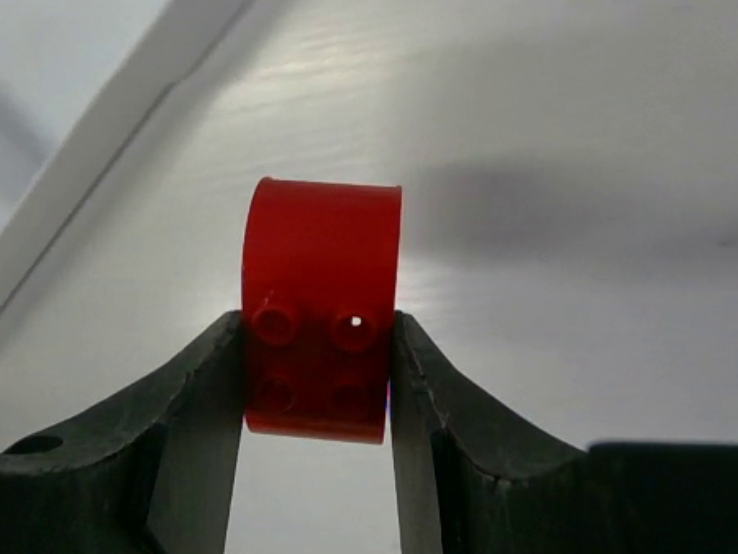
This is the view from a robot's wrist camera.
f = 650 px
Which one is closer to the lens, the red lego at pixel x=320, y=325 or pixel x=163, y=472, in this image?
pixel x=163, y=472
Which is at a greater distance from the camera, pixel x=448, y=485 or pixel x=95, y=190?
pixel x=95, y=190
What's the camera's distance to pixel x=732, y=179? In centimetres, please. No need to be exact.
roughly 19cm
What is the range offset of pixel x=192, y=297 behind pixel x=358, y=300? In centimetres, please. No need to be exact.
roughly 11cm
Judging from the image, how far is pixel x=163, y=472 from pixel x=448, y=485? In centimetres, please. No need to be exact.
roughly 4cm
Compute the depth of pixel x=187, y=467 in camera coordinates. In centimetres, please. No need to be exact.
roughly 9cm
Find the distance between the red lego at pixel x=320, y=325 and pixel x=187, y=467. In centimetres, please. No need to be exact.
roughly 5cm
